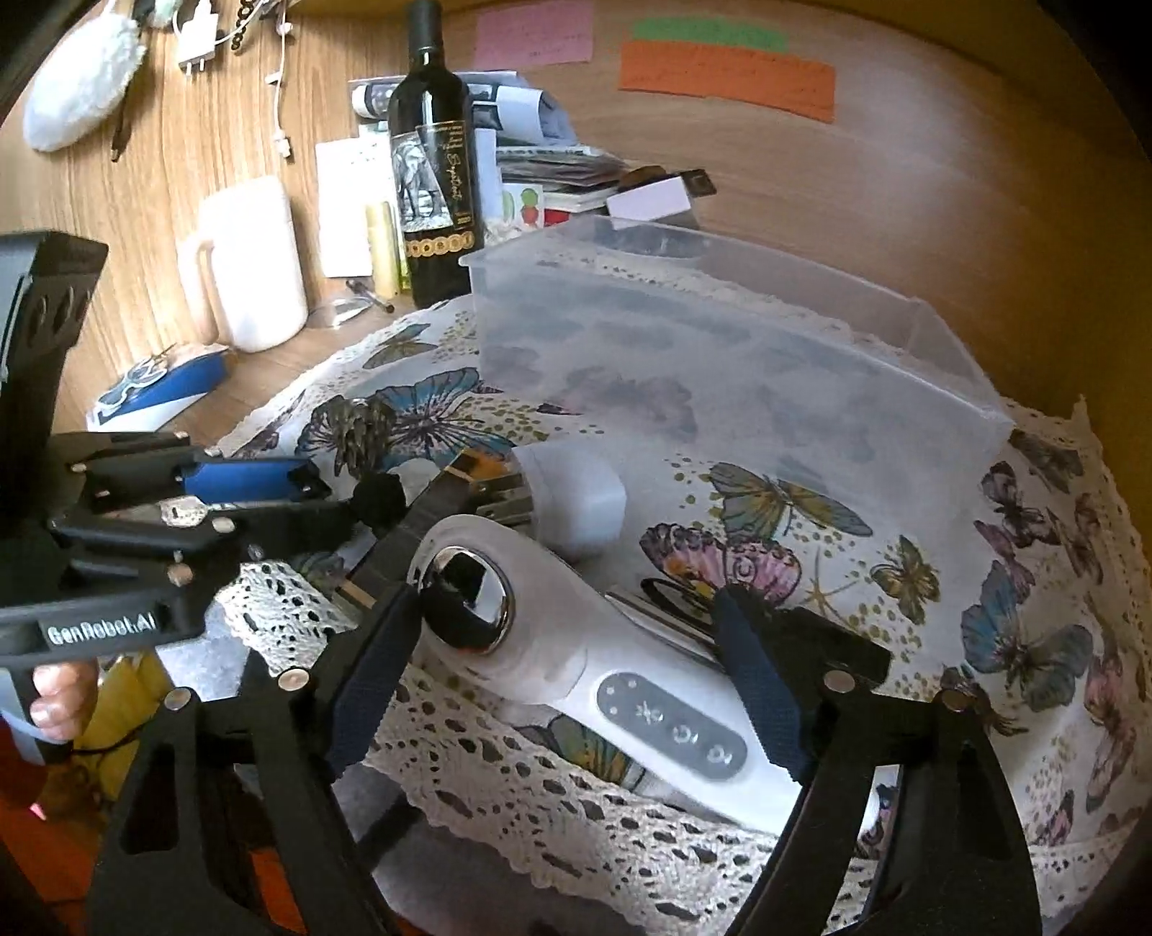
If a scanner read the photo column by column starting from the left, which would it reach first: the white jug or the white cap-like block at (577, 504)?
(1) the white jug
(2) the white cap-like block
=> 1
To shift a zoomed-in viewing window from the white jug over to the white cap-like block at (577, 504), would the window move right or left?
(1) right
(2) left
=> 1
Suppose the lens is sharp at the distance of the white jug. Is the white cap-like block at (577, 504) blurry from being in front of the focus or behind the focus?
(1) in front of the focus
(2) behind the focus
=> 1
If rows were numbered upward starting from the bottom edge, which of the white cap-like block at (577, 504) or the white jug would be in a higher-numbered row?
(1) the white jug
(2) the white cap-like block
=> 1
